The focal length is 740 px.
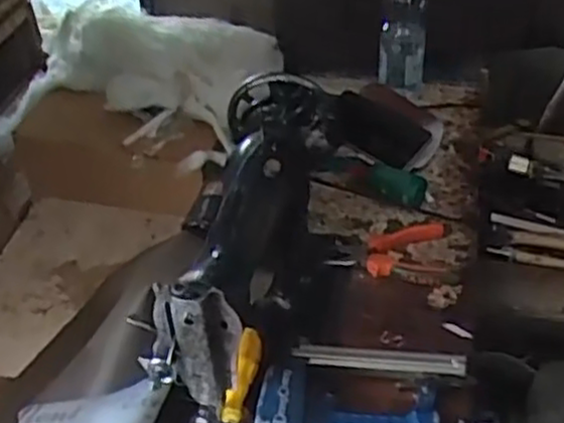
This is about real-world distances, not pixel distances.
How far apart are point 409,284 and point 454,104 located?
38.7 cm

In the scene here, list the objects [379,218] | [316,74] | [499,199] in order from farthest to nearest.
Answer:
[316,74]
[499,199]
[379,218]

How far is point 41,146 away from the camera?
0.90m

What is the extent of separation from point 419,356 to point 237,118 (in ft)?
1.10

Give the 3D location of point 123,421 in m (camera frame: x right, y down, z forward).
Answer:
(-0.151, 0.200, 0.709)

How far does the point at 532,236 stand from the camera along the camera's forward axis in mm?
1007

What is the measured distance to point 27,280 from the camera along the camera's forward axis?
2.873 feet

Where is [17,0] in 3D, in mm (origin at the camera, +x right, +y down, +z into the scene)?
(-395, -315, 1119)

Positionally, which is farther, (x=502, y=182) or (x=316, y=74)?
(x=316, y=74)

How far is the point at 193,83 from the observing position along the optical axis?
88.6 cm

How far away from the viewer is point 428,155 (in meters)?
1.00

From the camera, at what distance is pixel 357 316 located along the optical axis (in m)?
0.82

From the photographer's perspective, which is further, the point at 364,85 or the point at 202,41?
the point at 364,85

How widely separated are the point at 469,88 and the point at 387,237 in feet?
1.25

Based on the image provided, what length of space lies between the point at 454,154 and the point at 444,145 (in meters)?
0.02

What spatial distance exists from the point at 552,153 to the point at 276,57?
49.0cm

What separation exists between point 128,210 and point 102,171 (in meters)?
0.07

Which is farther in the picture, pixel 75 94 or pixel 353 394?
pixel 75 94

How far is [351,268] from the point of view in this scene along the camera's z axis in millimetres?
860

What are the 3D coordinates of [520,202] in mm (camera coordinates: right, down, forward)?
(348, -13, 1067)

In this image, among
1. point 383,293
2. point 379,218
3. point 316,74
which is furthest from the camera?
point 316,74

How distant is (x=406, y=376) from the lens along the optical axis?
2.374 feet

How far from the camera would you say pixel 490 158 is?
44.21 inches
